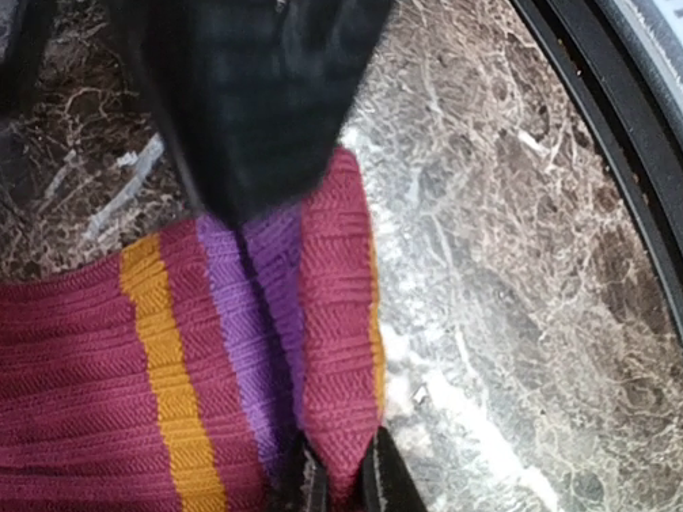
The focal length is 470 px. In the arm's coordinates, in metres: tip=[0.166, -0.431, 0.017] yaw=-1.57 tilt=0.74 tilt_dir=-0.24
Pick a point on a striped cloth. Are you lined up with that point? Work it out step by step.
Striped cloth: at (125, 389)
Where the gripper would land if lowered straight down: (344, 447)
Gap right in the picture ≈ -0.047 m
Gap up in the picture ≈ 0.013 m
Picture right, in the arm's axes = (cos(yaw), sin(yaw)) = (cos(-1.57), sin(-1.57)) = (0.001, -1.000)
Picture up, in the arm's axes = (-sin(yaw), cos(yaw)) = (1.000, 0.001)
Move = gap right · picture right + gap up · picture up = -0.047 · (0.001, -1.000) + 0.013 · (1.000, 0.001) = (0.013, 0.047) m
Goal = tip + move = (0.166, -0.431) + (0.013, 0.047) = (0.179, -0.384) m
Length of the move = √(0.013² + 0.047²) = 0.049 m
Lined up (within 0.02 m)? 0.049 ≥ 0.02, so no
